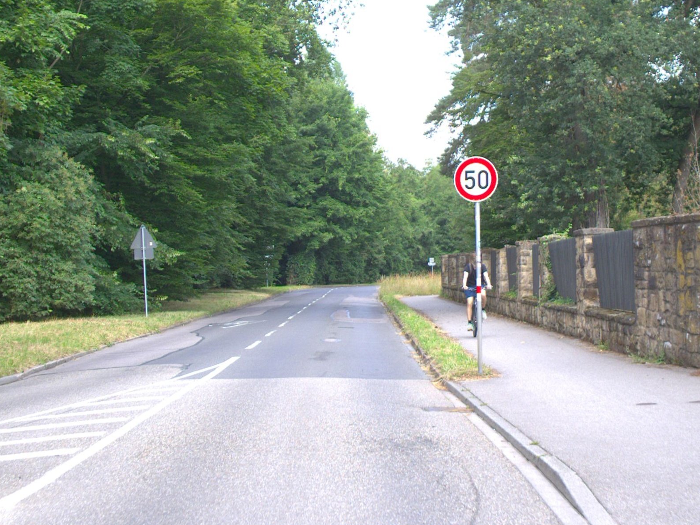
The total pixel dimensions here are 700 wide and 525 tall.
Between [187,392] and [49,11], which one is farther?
[49,11]

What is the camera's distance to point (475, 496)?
9.49 meters

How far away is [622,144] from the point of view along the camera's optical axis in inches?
1805

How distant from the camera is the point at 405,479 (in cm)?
1023

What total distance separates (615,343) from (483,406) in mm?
8735

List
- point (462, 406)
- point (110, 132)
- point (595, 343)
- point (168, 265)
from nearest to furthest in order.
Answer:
point (462, 406), point (595, 343), point (110, 132), point (168, 265)

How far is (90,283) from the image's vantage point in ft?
138

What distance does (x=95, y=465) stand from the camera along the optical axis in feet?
35.8

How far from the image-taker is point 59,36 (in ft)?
137

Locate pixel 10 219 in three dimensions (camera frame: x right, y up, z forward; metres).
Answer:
(-9.30, 1.17, 41.49)

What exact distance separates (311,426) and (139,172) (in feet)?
126

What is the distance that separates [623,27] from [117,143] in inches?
636

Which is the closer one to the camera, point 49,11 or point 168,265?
point 49,11

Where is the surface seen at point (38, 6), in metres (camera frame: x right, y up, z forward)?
(-8.54, 6.99, 41.56)

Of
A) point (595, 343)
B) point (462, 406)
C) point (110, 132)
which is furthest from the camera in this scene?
point (110, 132)

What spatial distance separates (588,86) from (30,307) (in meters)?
16.8

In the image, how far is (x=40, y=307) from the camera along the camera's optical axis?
4141cm

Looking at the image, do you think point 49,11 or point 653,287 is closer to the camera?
point 653,287

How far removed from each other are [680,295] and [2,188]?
83.0ft

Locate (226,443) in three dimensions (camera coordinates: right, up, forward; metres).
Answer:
(-1.01, -1.47, 12.39)

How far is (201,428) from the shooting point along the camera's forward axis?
45.1ft

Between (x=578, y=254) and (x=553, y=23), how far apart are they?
15914 millimetres

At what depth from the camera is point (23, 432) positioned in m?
13.6
